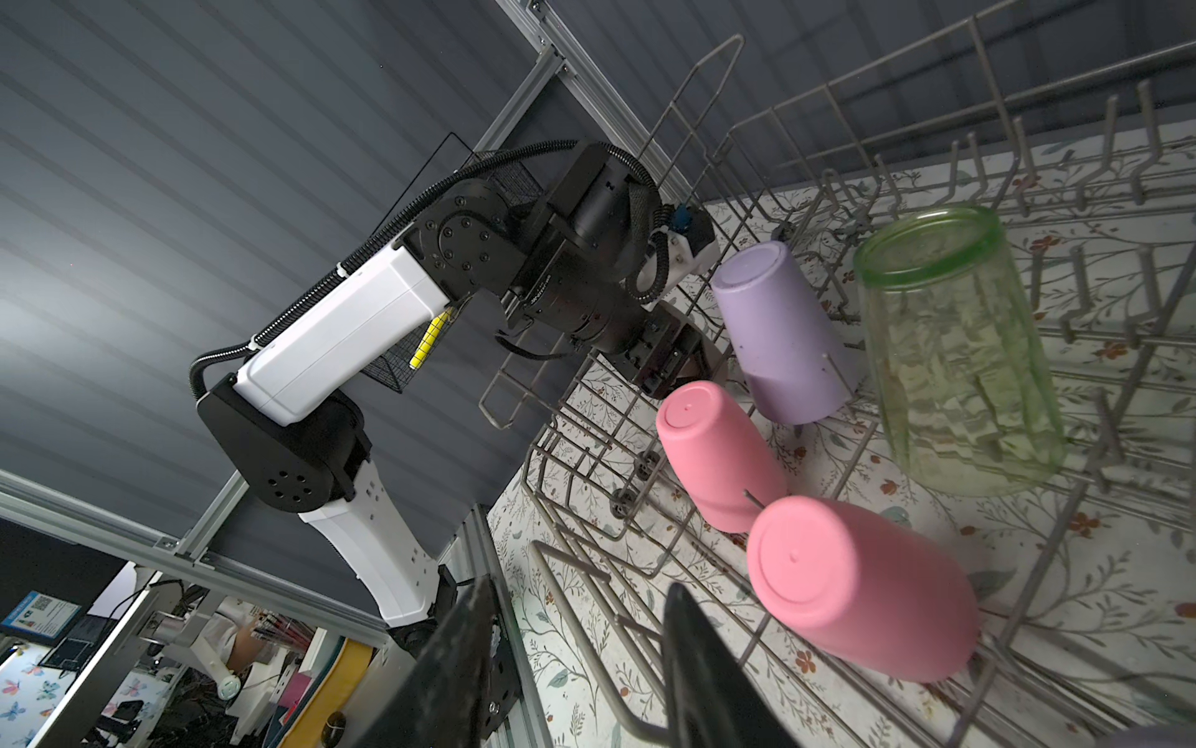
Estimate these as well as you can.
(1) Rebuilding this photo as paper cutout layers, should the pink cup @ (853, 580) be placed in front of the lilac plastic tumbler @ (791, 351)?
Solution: yes
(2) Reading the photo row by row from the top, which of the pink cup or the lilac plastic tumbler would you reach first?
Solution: the lilac plastic tumbler
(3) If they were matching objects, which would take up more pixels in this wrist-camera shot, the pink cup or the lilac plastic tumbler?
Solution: the pink cup
